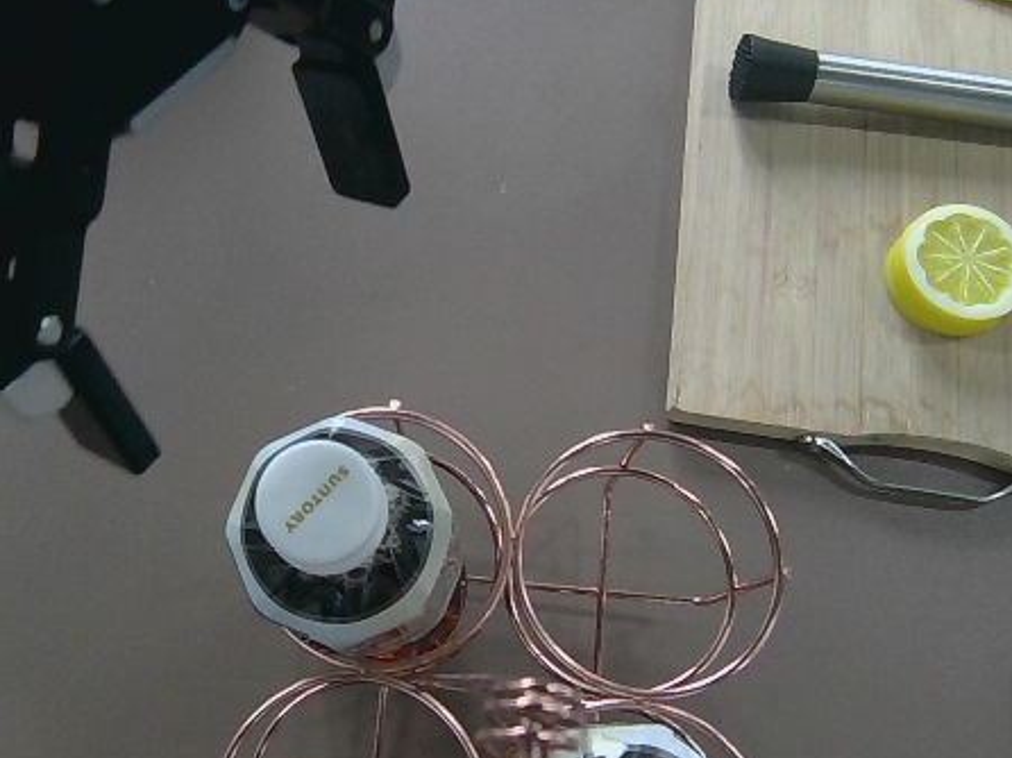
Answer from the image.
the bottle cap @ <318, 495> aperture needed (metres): 0.04
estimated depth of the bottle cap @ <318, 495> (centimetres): 28
